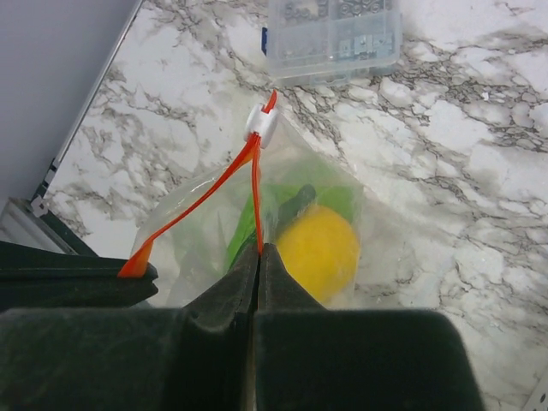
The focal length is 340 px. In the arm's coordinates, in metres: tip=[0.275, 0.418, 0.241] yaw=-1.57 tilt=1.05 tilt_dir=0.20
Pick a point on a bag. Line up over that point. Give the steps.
Bag: pixel (322, 222)
Going straight down, the gripper lands at: (302, 252)
Offset right in the image ≈ 0.010 m
Offset up in the image ≈ 0.020 m
Image right, in the arm's axes = (cos(yaw), sin(yaw)) = (cos(-1.57), sin(-1.57)) = (0.001, -1.000)
Image up, in the arm's axes = (-sin(yaw), cos(yaw)) = (1.000, 0.001)
Move = offset right × image right + offset up × image up = 0.010 × (0.001, -1.000) + 0.020 × (1.000, 0.001) = (0.020, -0.010) m
Goal = tip + move = (0.275, 0.418) + (0.020, -0.010) = (0.295, 0.408) m
Length of the move = √(0.020² + (-0.010)²) = 0.022 m
Lined up before the move (within 0.02 m)? 0.022 ≥ 0.02, so no
